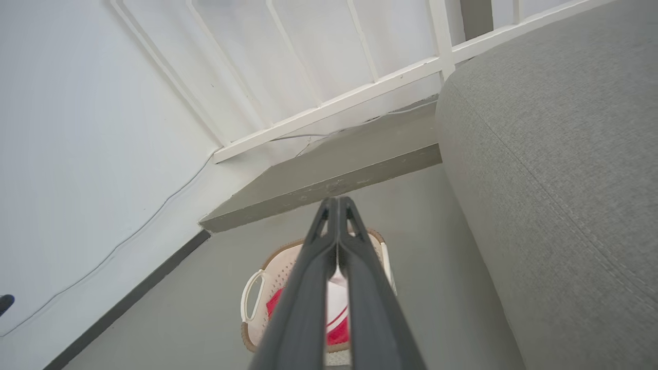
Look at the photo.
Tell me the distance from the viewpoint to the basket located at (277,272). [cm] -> The camera is 56.8cm from the basket located at (277,272).
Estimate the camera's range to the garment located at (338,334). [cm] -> The camera is 43.4cm from the garment located at (338,334).
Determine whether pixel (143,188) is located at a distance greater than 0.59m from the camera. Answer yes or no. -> yes
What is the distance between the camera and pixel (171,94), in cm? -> Close to 83.0cm.
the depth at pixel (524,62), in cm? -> Looks like 33.3cm.
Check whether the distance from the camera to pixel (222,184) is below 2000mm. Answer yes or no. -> yes
